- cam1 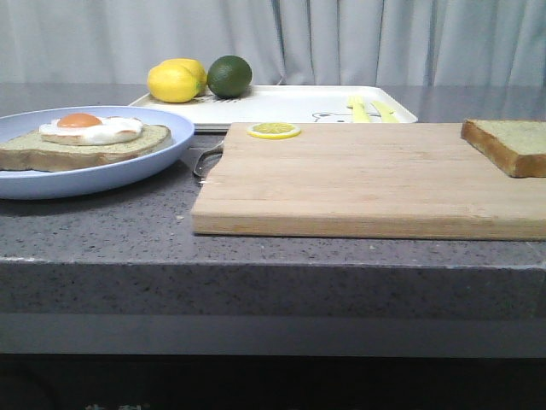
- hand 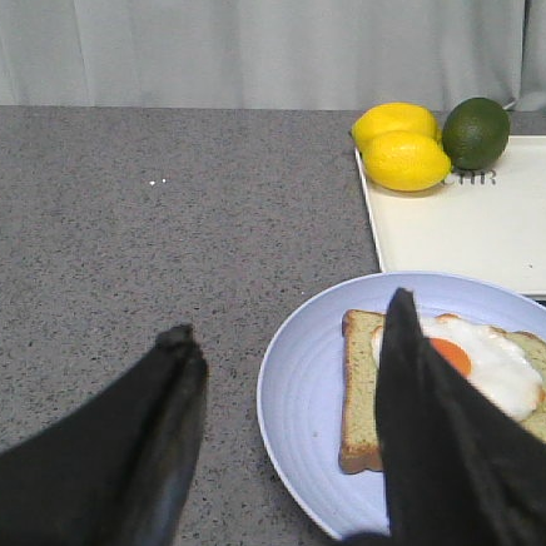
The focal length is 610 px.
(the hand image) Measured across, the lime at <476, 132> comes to 65 millimetres.
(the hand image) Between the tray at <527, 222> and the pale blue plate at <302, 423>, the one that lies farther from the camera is the tray.
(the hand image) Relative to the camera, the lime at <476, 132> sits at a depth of 606 millimetres.
